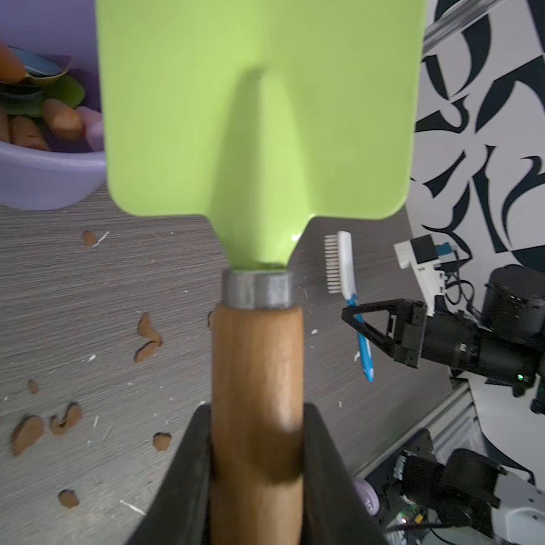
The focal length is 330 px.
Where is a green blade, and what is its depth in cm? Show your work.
Pixel: (259, 57)
Endpoints: (103, 114), (414, 114)
Span in pixels = 414 - 103 = 311 px
Real span: about 6.6 cm
Distance from the camera = focal length * real span / span in pixels = 330 * 6.6 / 311 = 7.0 cm
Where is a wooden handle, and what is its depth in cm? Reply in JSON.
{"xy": [256, 494], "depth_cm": 6.6}
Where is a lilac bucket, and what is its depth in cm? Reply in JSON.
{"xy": [28, 0], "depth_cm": 28.4}
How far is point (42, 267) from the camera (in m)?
0.32
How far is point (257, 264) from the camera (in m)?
0.07
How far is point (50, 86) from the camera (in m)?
0.30
